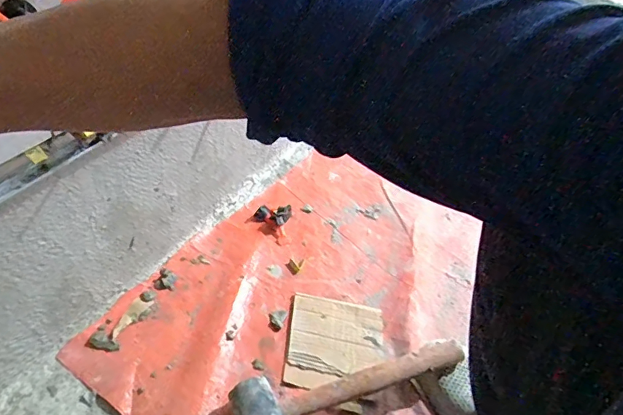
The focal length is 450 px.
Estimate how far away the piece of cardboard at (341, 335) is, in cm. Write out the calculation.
Opposite edges: (286, 352), (386, 352)
Real size ≈ 16.1 cm
Size in the image = 386 - 286 = 100 px
Depth = focal length · real size / size in the image = 450 · 16.1 / 100 = 72.5 cm
